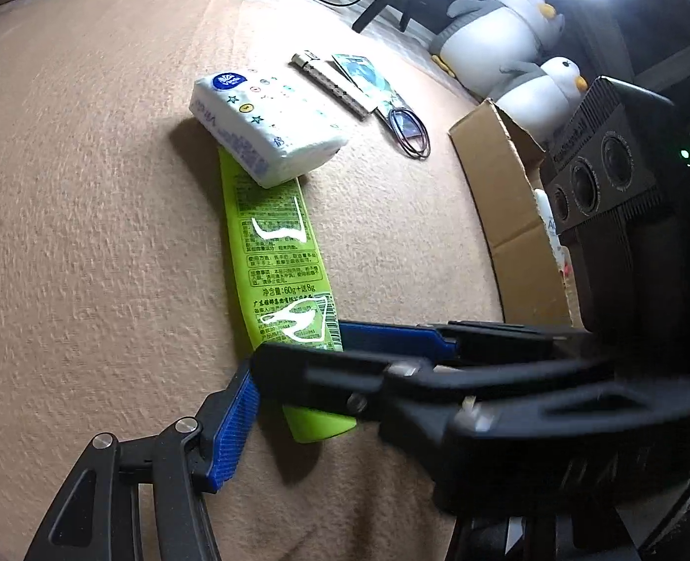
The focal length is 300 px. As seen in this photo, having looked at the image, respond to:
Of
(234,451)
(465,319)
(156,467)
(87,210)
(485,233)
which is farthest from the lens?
(485,233)

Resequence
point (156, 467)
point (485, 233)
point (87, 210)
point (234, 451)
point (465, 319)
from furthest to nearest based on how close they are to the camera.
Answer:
1. point (485, 233)
2. point (465, 319)
3. point (87, 210)
4. point (234, 451)
5. point (156, 467)

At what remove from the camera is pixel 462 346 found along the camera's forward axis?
0.13 meters

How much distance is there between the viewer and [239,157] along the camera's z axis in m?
0.13

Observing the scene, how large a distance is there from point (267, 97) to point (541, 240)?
225mm

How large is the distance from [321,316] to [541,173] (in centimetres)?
13.1

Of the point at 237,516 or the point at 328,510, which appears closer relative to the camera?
the point at 237,516

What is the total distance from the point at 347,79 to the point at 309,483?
0.30 meters

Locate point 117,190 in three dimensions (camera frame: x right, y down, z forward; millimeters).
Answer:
(-106, -43, 108)

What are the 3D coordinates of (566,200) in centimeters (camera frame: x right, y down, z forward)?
(9.7, -3.5, 10.4)

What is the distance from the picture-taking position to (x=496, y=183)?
25.3 centimetres

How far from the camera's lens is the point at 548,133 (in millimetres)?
385

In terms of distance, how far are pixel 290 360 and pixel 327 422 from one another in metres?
0.04

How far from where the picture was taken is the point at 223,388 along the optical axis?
113 millimetres

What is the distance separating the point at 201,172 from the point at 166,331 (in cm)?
8.1

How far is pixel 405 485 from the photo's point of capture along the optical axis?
0.14 m

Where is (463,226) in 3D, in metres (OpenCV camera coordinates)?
(0.105, -0.048, 0.251)

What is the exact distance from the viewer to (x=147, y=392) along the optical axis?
0.311 feet

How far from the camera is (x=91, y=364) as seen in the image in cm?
8.5

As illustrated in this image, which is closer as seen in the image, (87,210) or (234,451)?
(234,451)

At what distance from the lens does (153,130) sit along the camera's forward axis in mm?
125

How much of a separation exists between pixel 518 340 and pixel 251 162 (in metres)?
0.14

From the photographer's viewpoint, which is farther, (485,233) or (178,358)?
(485,233)
